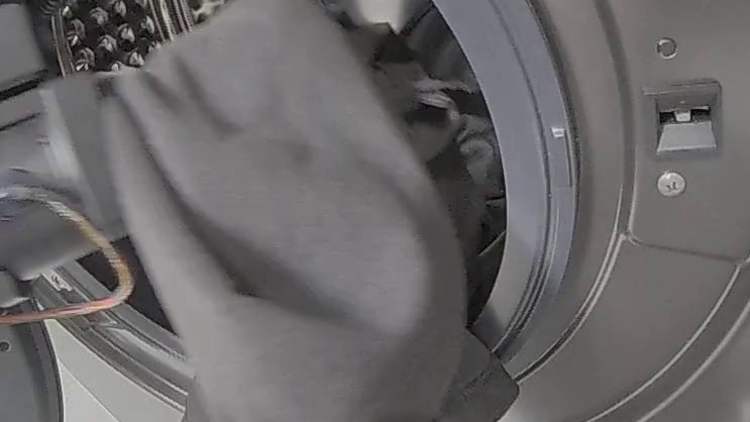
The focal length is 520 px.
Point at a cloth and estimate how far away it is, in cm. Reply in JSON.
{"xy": [287, 218], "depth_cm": 13.6}
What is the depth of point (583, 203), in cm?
16.2
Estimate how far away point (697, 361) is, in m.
0.183
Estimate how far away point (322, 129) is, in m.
0.152
